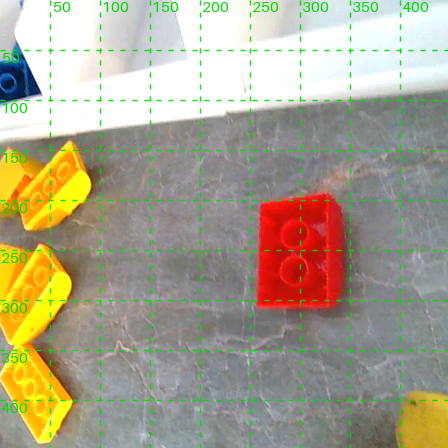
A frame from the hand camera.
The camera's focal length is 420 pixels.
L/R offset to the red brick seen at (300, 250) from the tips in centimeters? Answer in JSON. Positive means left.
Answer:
{"left_cm": -4.8}
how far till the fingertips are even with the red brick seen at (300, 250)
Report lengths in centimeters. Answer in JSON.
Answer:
{"value_cm": 9.3}
